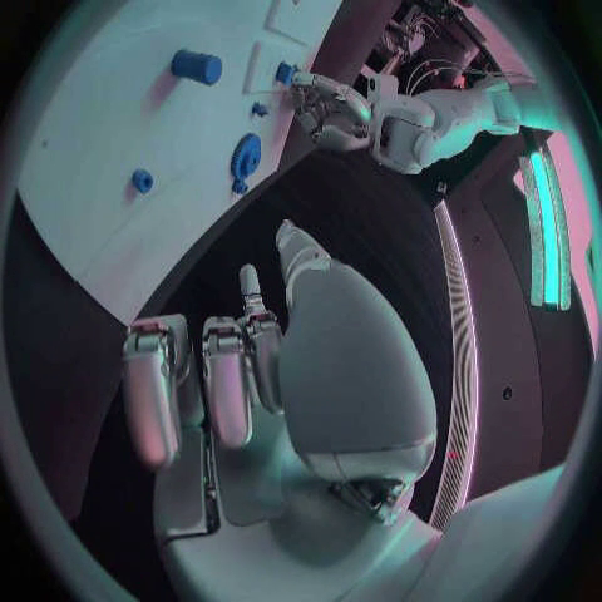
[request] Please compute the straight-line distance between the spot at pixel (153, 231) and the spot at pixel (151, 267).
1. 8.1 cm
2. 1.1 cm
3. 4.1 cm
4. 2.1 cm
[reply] 3
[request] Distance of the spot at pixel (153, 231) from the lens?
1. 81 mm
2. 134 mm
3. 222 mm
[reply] 2
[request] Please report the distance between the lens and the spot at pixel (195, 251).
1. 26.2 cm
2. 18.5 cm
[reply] 1
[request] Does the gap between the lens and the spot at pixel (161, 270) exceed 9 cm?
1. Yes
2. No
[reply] 1
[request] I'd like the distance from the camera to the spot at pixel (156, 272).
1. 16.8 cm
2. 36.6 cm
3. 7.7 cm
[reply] 1
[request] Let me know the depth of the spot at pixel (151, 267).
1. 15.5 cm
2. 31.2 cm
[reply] 1
